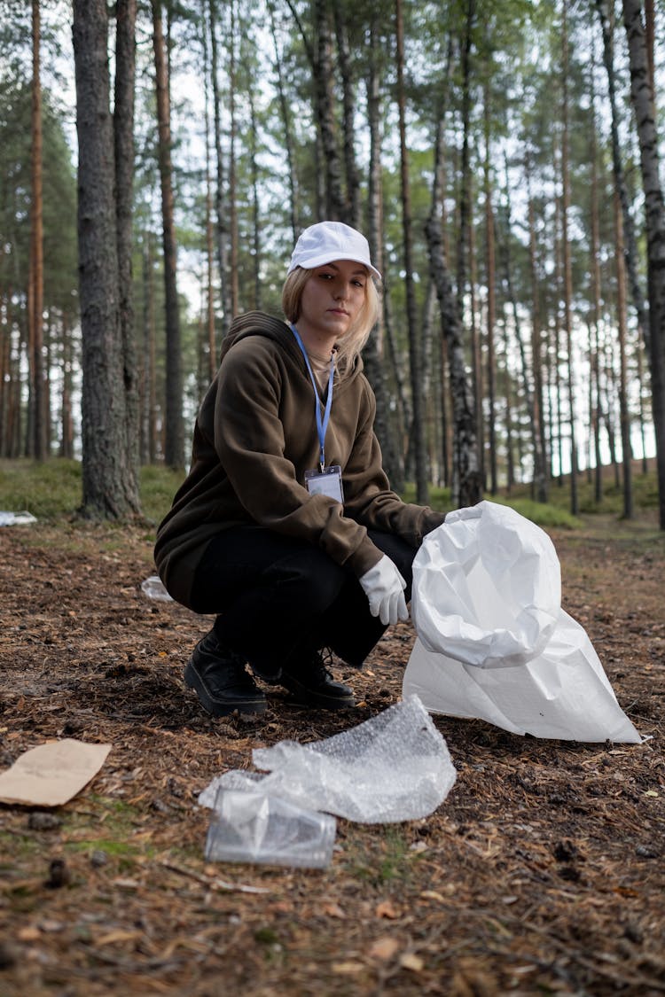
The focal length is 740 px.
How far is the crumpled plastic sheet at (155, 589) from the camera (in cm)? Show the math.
Edges: (148, 577), (165, 602)
True span: about 19.3 cm
Span in the image = sqrt((165 - 148)^2 + (602 - 577)^2) = 30 px
Distance = focal length * true span / span in the image = 740 * 19.3 / 30 = 476.1 cm
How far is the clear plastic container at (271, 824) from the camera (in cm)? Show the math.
Edges: (209, 825), (335, 837)
True span: about 27.8 cm
Span in the image = sqrt((335 - 209)^2 + (837 - 825)^2) = 127 px
Distance = focal length * true span / span in the image = 740 * 27.8 / 127 = 162.0 cm
